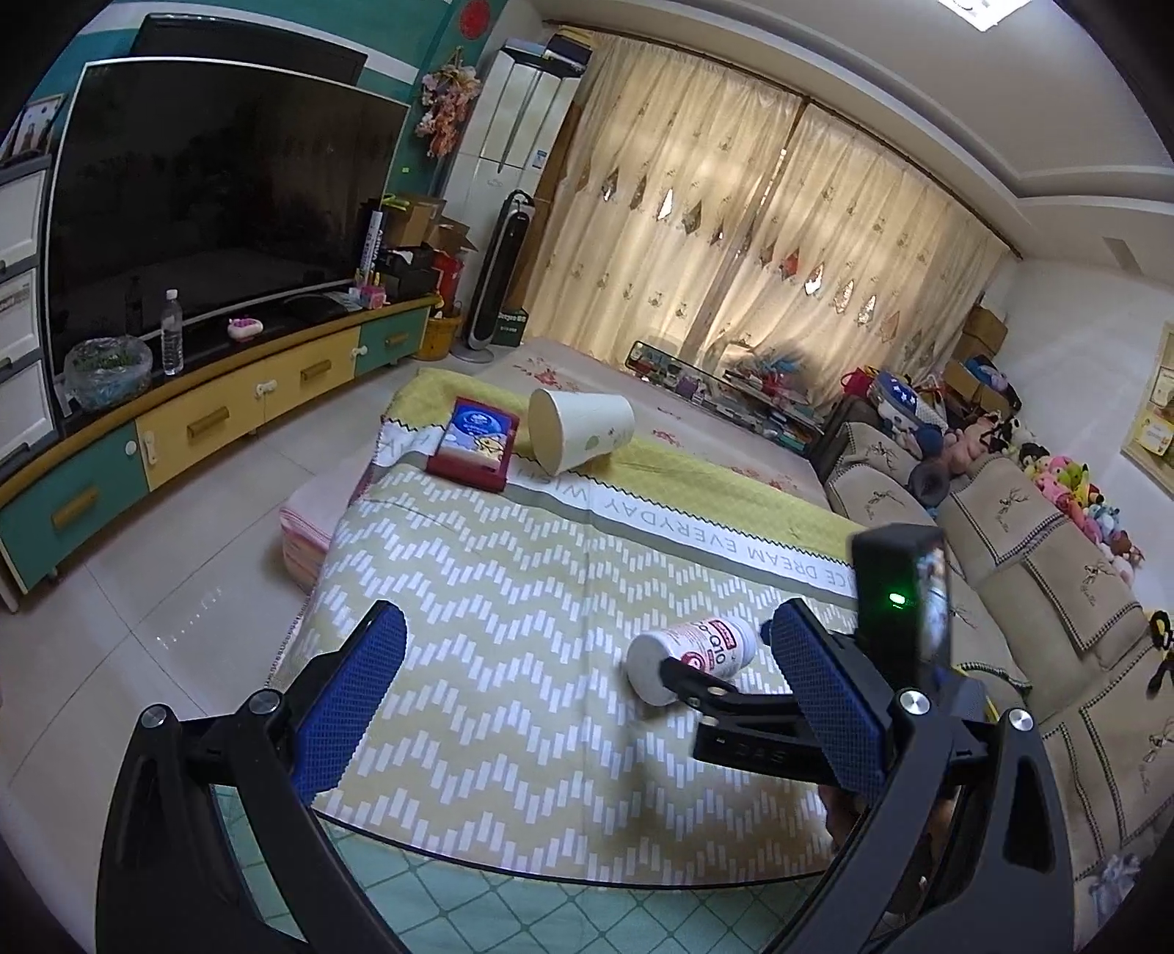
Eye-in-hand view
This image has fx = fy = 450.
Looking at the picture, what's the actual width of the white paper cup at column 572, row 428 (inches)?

That'd be about 2.3 inches.

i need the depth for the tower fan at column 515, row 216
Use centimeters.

I'd say 200.8 centimeters.

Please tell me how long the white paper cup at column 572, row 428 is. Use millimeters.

close to 93 millimeters

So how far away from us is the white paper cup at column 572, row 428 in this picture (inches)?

Its depth is about 14.2 inches.

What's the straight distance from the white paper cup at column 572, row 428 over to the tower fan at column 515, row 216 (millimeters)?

Best guess: 2146 millimeters.

